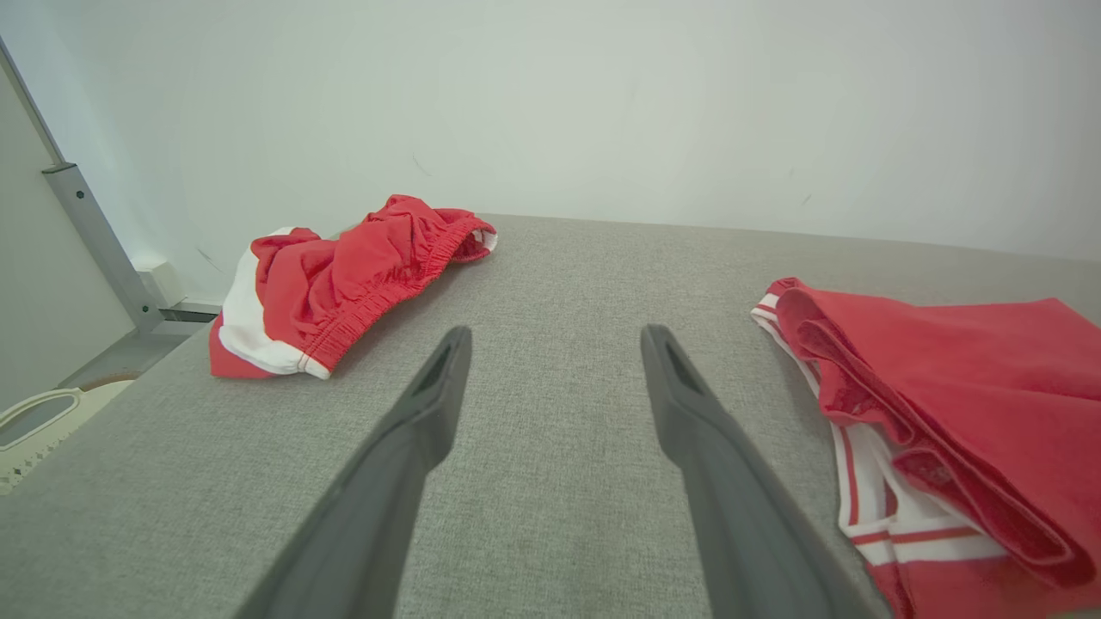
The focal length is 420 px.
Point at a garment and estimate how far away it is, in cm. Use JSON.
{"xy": [319, 286], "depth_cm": 26.8}
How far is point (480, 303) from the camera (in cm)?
31.5
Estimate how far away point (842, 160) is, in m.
0.56
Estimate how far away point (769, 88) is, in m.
0.52
